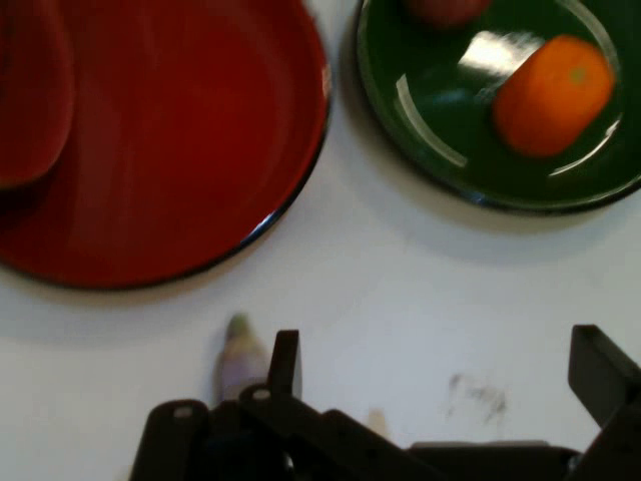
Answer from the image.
real distance the spot at pixel 332,24 to the green plate at 420,111:
9.0 cm
line length the spot at pixel 292,161 to the red plate at 179,149:
7.4 cm
camera depth of the red plate at 179,149:
38.7 cm
spatial distance the orange fruit at 550,94 to the spot at pixel 518,302:
12.8 cm
the green plate at 420,111 depth:
40.8 cm
the orange fruit at 550,94 depth (from camera):
37.2 cm
closer: the spot at pixel 332,24 or the spot at pixel 39,456:
The spot at pixel 39,456
